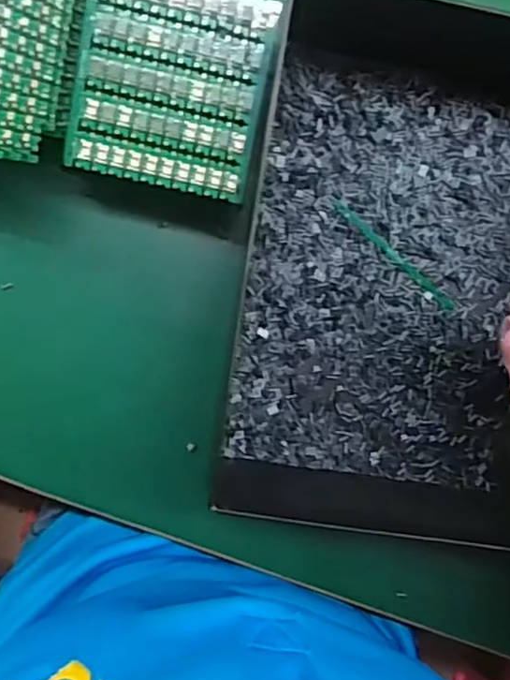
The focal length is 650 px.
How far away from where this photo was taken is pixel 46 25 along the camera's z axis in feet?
0.932

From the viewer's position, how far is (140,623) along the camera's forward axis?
0.860ft

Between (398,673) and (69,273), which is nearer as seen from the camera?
(398,673)

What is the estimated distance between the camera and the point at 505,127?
355mm

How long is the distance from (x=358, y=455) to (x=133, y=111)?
217mm

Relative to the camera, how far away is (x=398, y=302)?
1.197 ft

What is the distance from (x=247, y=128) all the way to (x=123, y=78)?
0.059 meters

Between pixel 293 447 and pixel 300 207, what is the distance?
13.3 cm

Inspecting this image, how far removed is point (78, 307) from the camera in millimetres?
365

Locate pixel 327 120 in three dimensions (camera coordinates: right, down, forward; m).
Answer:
(0.038, -0.115, 0.348)

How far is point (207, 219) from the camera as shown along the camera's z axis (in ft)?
1.155

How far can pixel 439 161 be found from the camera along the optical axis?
1.168ft

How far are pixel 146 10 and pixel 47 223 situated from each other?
12.1 cm

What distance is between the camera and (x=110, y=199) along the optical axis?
357 millimetres

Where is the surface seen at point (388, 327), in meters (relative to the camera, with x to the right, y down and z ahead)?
(0.075, -0.007, 0.366)

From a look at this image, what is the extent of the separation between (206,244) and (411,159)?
0.120 m

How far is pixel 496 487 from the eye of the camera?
0.377 meters

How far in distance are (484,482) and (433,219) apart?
156 mm

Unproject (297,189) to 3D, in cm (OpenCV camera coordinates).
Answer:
(2.3, -8.0, 35.1)

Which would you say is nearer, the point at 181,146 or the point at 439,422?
the point at 181,146

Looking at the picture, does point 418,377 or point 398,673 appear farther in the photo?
point 418,377
